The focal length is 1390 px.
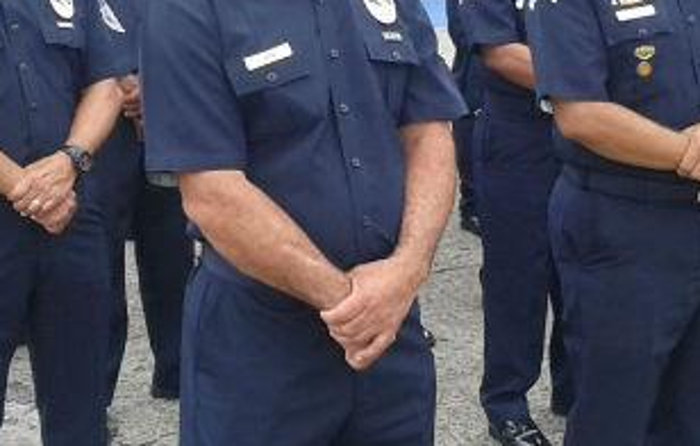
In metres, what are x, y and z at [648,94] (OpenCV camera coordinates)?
(0.72, -0.31, 3.30)

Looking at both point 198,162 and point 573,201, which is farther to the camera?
point 573,201

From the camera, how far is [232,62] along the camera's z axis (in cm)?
271

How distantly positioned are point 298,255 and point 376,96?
392mm

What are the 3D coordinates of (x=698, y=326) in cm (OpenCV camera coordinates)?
(84, 25, 333)

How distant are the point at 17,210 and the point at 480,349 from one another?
265 cm

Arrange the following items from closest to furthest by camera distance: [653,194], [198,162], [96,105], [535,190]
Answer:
1. [198,162]
2. [653,194]
3. [96,105]
4. [535,190]

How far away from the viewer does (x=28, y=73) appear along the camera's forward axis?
382 cm

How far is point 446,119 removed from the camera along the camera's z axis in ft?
9.68

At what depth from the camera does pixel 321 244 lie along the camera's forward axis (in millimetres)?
2787

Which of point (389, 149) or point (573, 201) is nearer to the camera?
point (389, 149)

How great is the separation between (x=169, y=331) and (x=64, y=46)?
1940mm

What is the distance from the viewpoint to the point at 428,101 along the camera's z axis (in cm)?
295

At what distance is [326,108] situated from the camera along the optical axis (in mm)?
2771

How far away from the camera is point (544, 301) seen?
4925mm

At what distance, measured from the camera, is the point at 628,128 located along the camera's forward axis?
3190 mm

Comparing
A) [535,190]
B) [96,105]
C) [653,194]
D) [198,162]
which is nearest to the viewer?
[198,162]

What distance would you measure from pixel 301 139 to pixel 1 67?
1332 mm

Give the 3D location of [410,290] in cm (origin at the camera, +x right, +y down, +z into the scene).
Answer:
(12, 13, 278)

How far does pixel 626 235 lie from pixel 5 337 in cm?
171

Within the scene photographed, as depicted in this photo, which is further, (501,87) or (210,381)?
(501,87)

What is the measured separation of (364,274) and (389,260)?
0.07 m

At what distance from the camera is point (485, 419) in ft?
16.8
